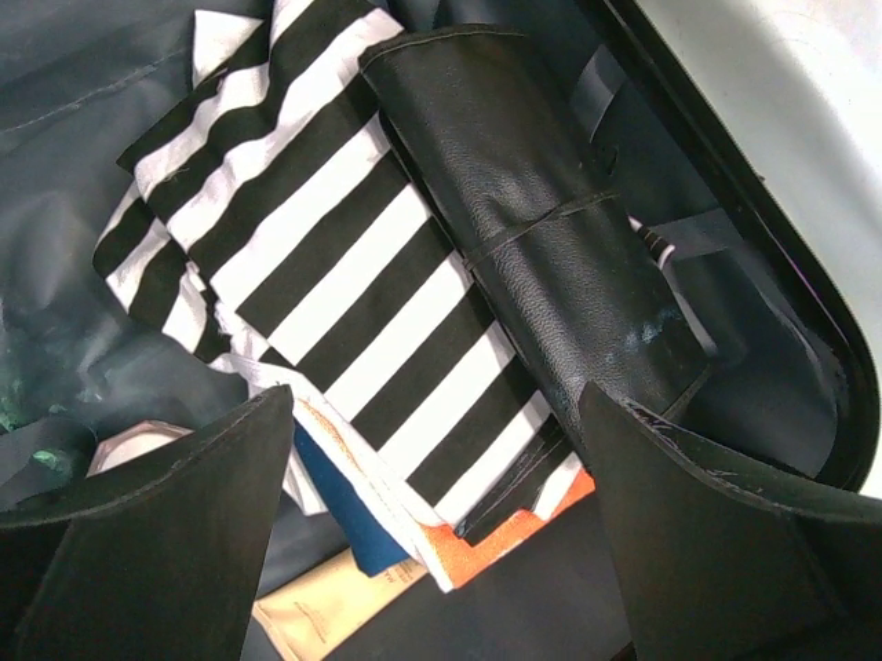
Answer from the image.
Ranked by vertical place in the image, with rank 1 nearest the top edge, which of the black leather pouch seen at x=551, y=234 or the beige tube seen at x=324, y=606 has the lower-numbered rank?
the black leather pouch
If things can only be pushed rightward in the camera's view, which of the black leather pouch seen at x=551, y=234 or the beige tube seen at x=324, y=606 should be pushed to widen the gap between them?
the black leather pouch
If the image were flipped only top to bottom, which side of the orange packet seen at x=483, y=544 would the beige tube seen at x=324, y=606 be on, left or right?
left
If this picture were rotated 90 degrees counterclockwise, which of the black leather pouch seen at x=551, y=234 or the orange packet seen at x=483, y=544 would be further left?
the black leather pouch
